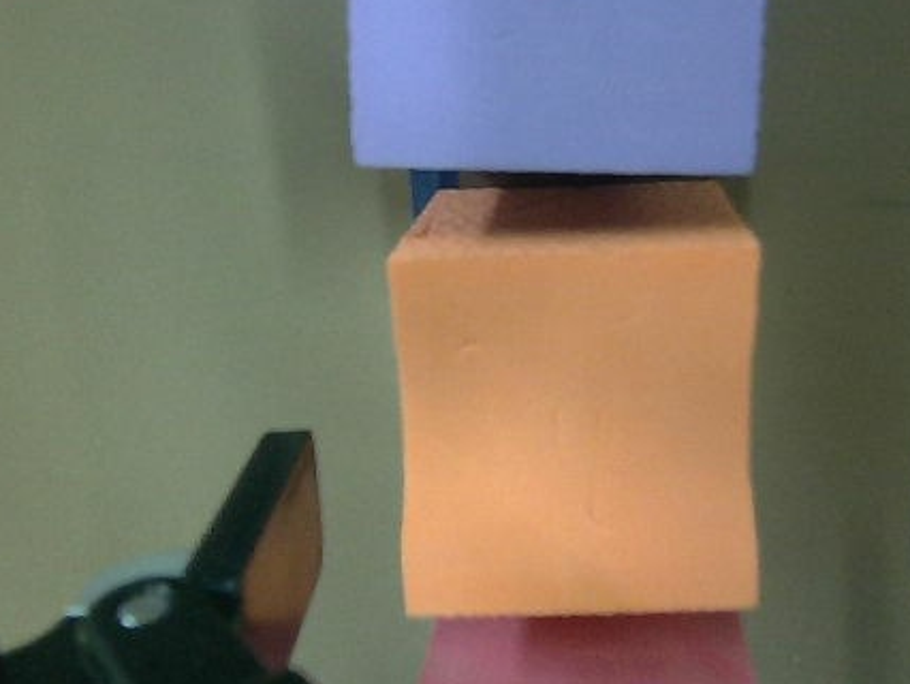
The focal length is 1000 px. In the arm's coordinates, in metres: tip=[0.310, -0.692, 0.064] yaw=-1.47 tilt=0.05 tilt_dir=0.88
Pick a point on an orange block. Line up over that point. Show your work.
Orange block: pixel (573, 407)
Going straight down, the gripper lands at: (616, 453)
Gap right in the image ~ -0.006 m
Gap up in the image ~ 0.008 m
Image right, in the arm's axes = (cos(yaw), sin(yaw)) = (cos(-1.47), sin(-1.47)) = (0.101, -0.995)
Image up, in the arm's axes = (-sin(yaw), cos(yaw)) = (0.995, 0.101)
Move = gap right * image right + gap up * image up = -0.006 * (0.101, -0.995) + 0.008 * (0.995, 0.101) = (0.007, 0.007) m
Goal = tip + move = (0.310, -0.692) + (0.007, 0.007) = (0.317, -0.685) m
Length of the move = sqrt(0.007**2 + 0.007**2) = 0.010 m
Lined up before the move (within 0.02 m)? 0.010 < 0.02, so yes
